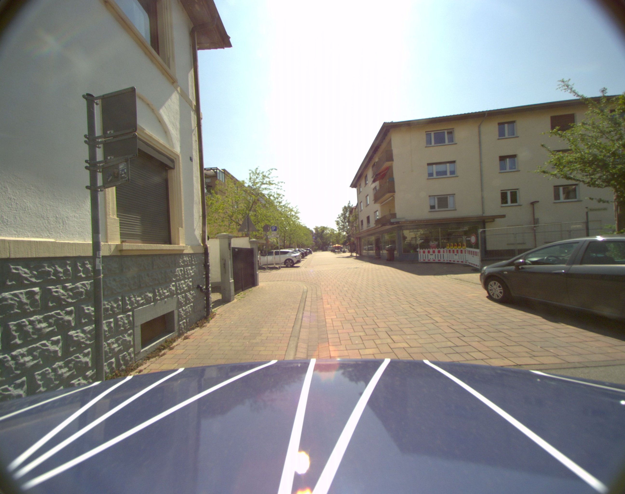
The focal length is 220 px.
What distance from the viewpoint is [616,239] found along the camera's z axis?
5480mm

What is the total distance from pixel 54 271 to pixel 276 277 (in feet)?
35.0

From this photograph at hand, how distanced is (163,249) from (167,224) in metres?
0.45

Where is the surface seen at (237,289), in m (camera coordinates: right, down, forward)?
(-2.48, 1.30, 7.16)

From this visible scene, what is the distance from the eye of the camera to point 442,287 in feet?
25.9

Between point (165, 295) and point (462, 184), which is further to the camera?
point (462, 184)

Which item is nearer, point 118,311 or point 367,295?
point 118,311

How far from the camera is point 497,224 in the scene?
60.1 feet

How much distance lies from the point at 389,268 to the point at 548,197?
1549 centimetres

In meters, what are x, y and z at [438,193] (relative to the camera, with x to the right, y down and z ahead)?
(10.71, -4.80, 18.89)

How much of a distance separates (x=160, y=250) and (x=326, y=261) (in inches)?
862

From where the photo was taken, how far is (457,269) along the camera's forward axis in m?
12.7

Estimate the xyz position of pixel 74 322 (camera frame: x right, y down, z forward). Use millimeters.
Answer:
(-2411, 733, 2213)

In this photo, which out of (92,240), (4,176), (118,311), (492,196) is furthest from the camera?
(492,196)

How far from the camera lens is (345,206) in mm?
36771

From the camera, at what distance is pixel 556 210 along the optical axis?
1771 cm

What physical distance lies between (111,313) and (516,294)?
7.09 m

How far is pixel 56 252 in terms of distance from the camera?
211cm

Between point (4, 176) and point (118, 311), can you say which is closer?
point (4, 176)

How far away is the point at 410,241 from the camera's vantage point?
26.7 metres

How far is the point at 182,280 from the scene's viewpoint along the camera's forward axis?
13.1ft

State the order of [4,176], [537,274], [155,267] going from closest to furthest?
[4,176]
[155,267]
[537,274]

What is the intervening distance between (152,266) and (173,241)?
2.27 feet
